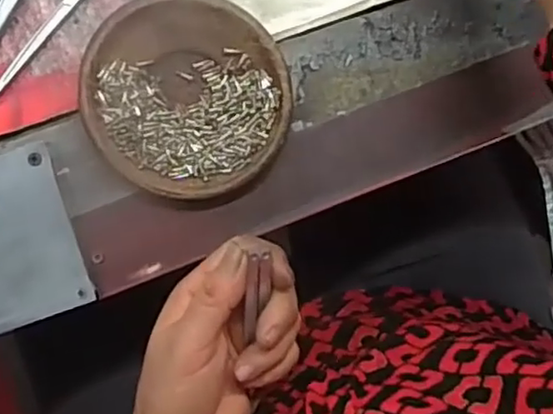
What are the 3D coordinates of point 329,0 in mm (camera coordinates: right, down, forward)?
(32, -123, 379)

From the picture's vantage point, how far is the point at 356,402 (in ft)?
1.085

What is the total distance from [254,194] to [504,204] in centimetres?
26.3

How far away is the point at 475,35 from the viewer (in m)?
0.393

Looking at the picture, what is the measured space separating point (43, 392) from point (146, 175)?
0.297 metres

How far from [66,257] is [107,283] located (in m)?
0.028

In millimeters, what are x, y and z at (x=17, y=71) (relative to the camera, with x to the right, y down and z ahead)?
(-147, -77, 360)

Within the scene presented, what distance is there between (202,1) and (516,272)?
0.347 meters

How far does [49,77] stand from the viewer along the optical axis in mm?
364

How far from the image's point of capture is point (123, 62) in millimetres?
356

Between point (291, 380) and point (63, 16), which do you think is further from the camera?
point (291, 380)

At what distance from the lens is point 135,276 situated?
1.227ft

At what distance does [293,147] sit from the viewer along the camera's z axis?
1.253ft

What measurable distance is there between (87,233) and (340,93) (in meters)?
0.170

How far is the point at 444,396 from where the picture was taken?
0.318m

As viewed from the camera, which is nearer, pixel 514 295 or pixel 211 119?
pixel 211 119

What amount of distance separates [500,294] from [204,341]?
31.5cm

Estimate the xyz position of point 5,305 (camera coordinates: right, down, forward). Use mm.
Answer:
(-152, 55, 361)

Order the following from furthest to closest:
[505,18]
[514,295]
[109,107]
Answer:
[514,295] > [505,18] > [109,107]

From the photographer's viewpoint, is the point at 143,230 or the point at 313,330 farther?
the point at 313,330

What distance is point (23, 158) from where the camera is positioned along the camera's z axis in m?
0.358

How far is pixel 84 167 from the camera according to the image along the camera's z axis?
0.371m

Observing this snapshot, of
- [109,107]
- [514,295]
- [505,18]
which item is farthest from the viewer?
[514,295]
